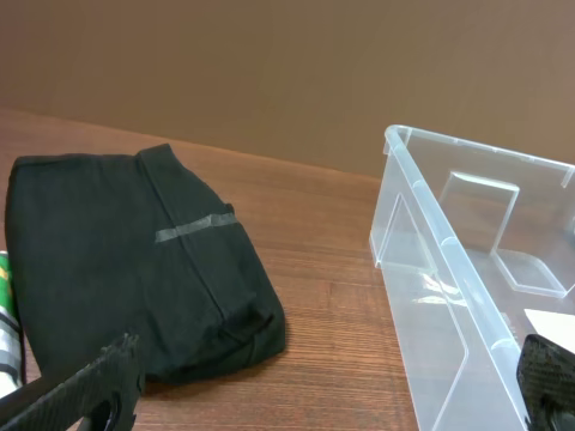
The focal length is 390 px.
How far away from the fingertips is the black garment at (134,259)?
A) 25 centimeters B) 11 centimeters
A
